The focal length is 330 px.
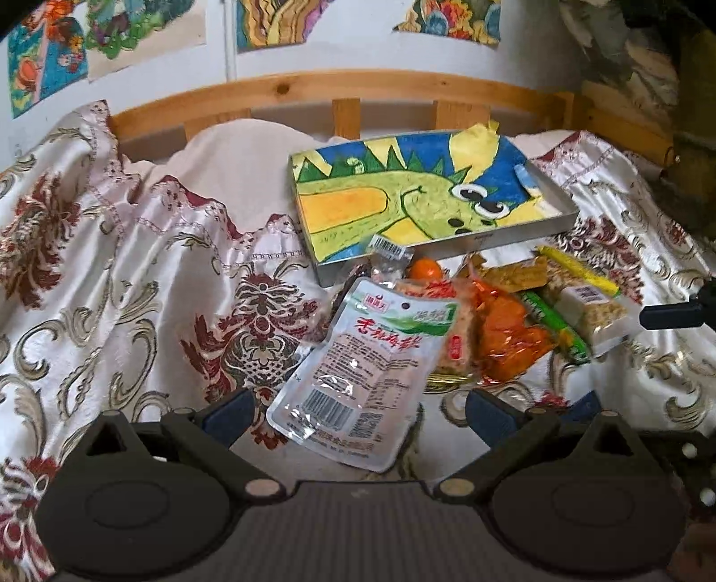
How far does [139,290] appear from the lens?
0.241 m

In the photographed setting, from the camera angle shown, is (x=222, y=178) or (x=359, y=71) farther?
(x=359, y=71)

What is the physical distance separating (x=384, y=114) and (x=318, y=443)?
551 mm

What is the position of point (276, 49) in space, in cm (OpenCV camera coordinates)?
(-14.9, -46.5, 44.0)

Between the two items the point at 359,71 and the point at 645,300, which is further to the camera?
the point at 359,71

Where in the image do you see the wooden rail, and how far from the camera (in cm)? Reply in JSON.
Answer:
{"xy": [349, 90], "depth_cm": 46.6}

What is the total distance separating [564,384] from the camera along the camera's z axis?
0.214 metres

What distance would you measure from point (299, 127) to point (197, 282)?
0.365 m

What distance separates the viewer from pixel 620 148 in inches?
16.60

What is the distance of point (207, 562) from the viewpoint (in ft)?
0.125

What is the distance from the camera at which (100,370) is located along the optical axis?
0.196 metres

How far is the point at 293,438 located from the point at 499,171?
47.6 centimetres

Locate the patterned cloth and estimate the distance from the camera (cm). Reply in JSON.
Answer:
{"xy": [134, 278], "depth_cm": 27.6}

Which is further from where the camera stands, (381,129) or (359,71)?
(381,129)

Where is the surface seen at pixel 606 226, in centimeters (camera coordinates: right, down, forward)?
(33.2, -11.6, 34.7)

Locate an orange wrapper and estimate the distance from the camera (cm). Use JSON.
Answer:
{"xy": [506, 336], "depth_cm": 22.8}

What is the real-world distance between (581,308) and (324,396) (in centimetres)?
21.3

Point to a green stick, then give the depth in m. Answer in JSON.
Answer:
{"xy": [555, 327], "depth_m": 0.240}

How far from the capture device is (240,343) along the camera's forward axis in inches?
10.52

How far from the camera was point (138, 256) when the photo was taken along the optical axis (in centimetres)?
28.7

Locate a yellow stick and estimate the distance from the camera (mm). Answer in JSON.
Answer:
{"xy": [577, 269], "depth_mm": 280}

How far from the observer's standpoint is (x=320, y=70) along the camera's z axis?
0.440 metres

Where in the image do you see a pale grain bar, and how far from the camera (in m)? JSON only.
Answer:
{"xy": [591, 309], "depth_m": 0.220}
